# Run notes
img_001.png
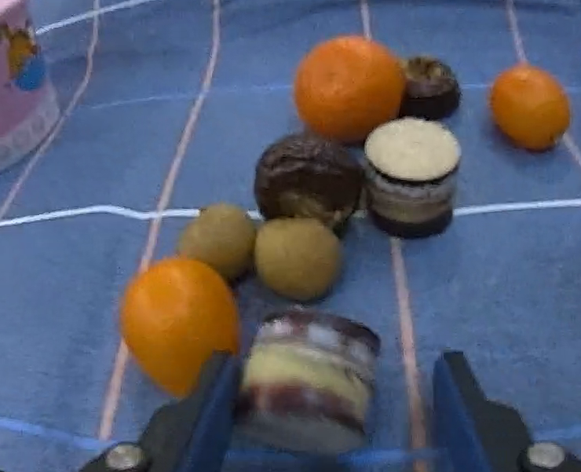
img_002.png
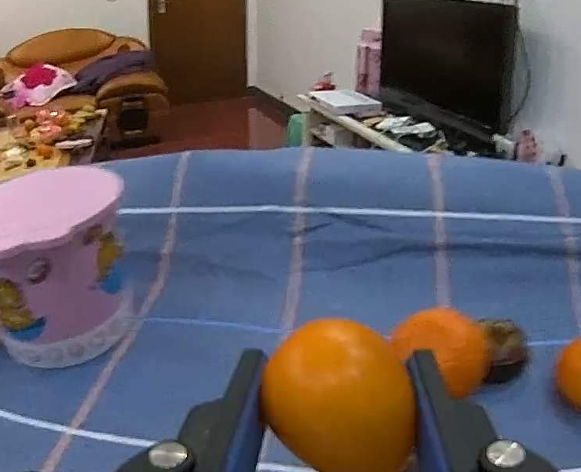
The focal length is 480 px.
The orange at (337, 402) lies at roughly 9.2 cm from the camera.
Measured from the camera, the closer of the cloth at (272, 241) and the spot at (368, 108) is the cloth at (272, 241).
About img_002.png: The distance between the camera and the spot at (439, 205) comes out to 30.4 cm.
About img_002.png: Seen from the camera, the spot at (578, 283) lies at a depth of 27.1 cm.
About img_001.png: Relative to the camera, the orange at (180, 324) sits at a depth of 12.2 cm.
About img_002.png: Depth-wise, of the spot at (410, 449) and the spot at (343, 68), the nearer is the spot at (410, 449).
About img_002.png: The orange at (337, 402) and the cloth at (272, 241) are 22.5 cm apart.
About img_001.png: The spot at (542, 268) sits 15.1 cm from the camera.
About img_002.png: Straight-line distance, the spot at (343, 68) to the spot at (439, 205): 265.0 cm.
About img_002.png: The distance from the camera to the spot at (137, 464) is 7.5 cm.
